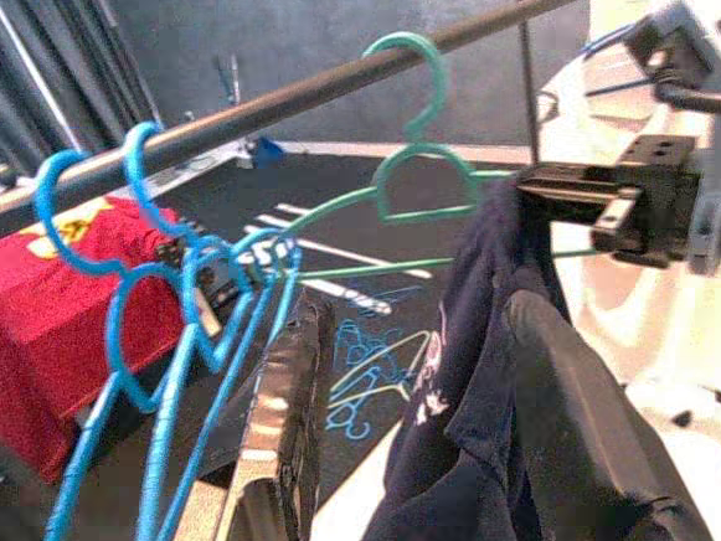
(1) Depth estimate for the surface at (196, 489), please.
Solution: 0.063 m.
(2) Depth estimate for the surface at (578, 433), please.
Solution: 0.068 m.
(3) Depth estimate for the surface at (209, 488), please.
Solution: 0.063 m.
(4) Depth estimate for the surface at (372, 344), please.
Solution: 1.301 m.
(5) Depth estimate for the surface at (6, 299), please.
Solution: 1.087 m.
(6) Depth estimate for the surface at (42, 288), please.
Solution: 1.105 m.
